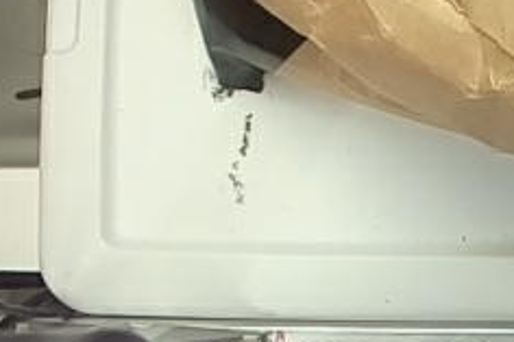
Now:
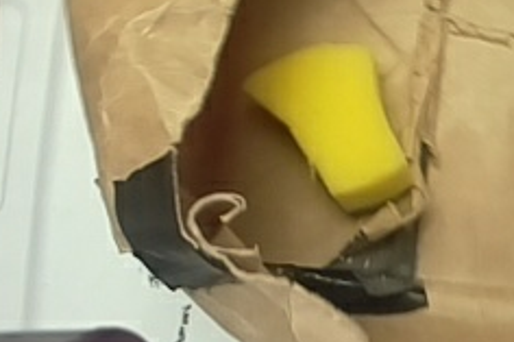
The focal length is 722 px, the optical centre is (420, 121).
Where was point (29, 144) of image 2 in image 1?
out of view
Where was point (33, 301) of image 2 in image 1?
[110, 126]
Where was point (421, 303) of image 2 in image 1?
hidden
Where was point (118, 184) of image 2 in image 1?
out of view
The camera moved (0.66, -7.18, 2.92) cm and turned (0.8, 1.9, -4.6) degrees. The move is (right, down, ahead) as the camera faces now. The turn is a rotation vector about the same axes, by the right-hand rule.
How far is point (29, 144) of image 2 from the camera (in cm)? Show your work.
Same point in image 1: out of view, so can't triangulate
Estimated depth ~ 26.4 cm
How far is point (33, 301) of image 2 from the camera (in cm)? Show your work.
Same point in image 1: (110, 126)
Lens distortion: too large to triangulate
Estimated depth ~ 25.8 cm
